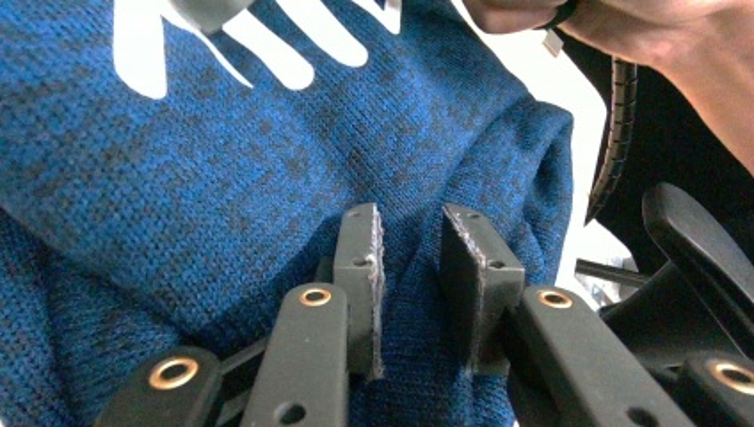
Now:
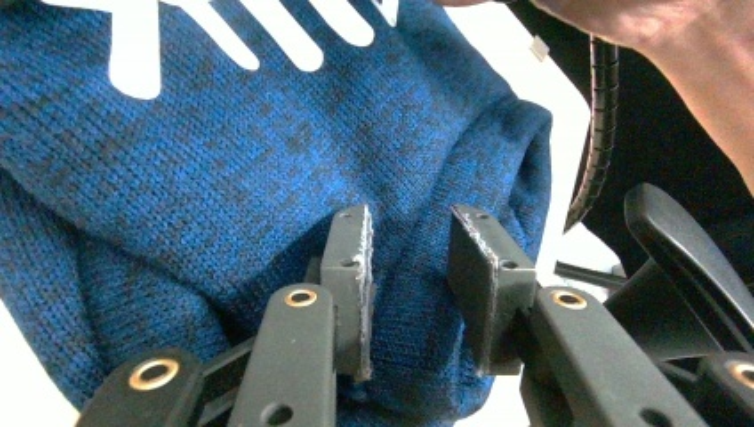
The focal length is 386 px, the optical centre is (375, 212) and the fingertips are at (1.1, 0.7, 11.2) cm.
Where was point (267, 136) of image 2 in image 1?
[268, 156]
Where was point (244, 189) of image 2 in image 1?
[247, 215]
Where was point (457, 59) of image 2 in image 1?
[466, 63]
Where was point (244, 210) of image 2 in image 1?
[248, 240]
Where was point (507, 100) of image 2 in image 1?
[523, 103]
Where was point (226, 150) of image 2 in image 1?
[229, 169]
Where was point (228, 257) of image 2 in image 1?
[231, 293]
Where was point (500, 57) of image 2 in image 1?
[513, 55]
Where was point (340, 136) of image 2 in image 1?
[334, 162]
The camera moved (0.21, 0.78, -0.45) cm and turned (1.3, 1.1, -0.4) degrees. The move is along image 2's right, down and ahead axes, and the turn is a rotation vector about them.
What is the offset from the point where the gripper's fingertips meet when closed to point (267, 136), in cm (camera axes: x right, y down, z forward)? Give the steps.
Match in image 1: (268, 156)
Lens distortion: small
Corrected for the turn = (268, 156) rotated by (-1.3, -1.1, 0.4) degrees = (261, 164)
Parallax in y = 164 − 136 = 28 px
Pixels from centre = 164 − 212 = -48 px
Depth = (focal length × move down − pixels from centre × move ahead) ÷ parallax = (386 × 0.78 − (-48) × (-0.45)) ÷ 28 = (301.08 − 21.6) ÷ 28 = 279.48 ÷ 28 = 10.0 cm
Right of the camera = (x − centre x) × depth ÷ focal length = (267 − 375) × 10.0 ÷ 386 = -2.8 cm
Down from the camera = (y − centre y) × depth ÷ focal length = (136 − 212) × 10.0 ÷ 386 = -2.0 cm
From the fingertips = (right, down, depth) − fingertips = (-2.8, -2.0, 10.0) − (1.1, 0.7, 11.2) = (-3.9, -2.7, -1.2) cm
If I closed now, would that point be between the fingertips? no
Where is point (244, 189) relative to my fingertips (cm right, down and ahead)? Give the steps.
Match in image 1: (247, 215)
Lens distortion: small
Corrected for the turn = (247, 215) rotated by (-1.3, -1.1, 0.4) degrees = (239, 223)
Parallax in y = 223 − 189 = 34 px
Pixels from centre = 223 − 212 = 11 px
Depth = (focal length × move down − pixels from centre × move ahead) ÷ parallax = (386 × 0.78 − 11 × (-0.45)) ÷ 34 = (301.08 − (-4.95)) ÷ 34 = 306.03 ÷ 34 = 9.0 cm
Right of the camera = (x − centre x) × depth ÷ focal length = (244 − 375) × 9.0 ÷ 386 = -3.1 cm
Down from the camera = (y − centre y) × depth ÷ focal length = (189 − 212) × 9.0 ÷ 386 = -0.5 cm
From the fingertips = (right, down, depth) − fingertips = (-3.1, -0.5, 9.0) − (1.1, 0.7, 11.2) = (-4.2, -1.2, -2.2) cm
If I closed now, would that point be between the fingertips? no
